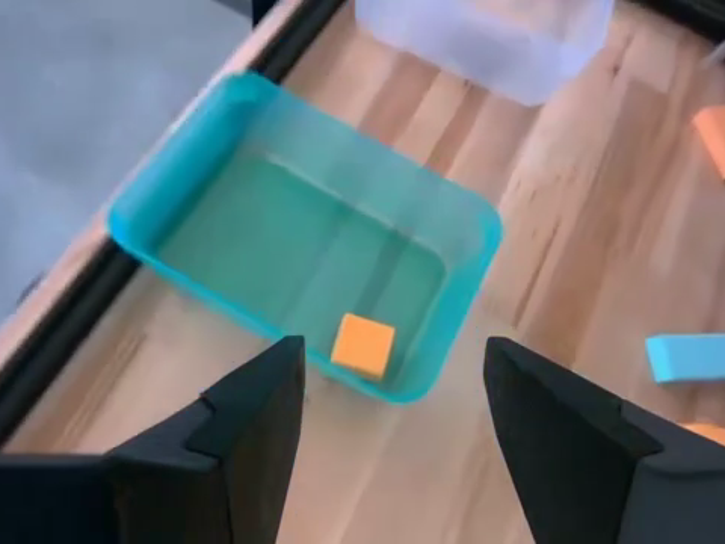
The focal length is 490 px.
- what is distance of the spot at pixel column 44, row 197 to the camera
Answer in inches.
- 50.6 inches
- Give the 3D distance separating the spot at pixel column 204, row 49 and the small orange cube at column 363, row 346. Answer in inches.
- 60.2 inches
- Estimate the real-world distance between the spot at pixel column 245, row 203 and the spot at pixel column 521, row 53. Answer in inches.
- 8.8 inches
- Please report the distance between the lens and the small orange cube at column 363, row 346. Answer in inches.
- 10.9 inches
- Which sits further from the lens, the spot at pixel column 387, row 503 or the spot at pixel column 47, row 244?
- the spot at pixel column 47, row 244
